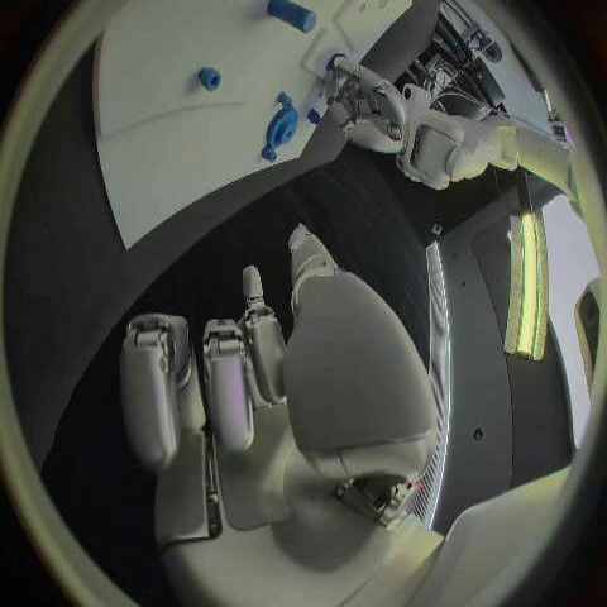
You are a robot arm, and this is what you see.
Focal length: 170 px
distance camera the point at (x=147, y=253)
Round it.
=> About 0.17 metres.
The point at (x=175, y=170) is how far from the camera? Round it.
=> Roughly 0.13 metres.
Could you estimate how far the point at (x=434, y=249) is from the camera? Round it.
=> It's roughly 2.10 metres from the lens.
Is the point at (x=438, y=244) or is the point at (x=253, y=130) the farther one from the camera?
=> The point at (x=438, y=244) is more distant.
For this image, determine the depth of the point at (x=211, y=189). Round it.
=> The point at (x=211, y=189) sits about 0.21 metres away.
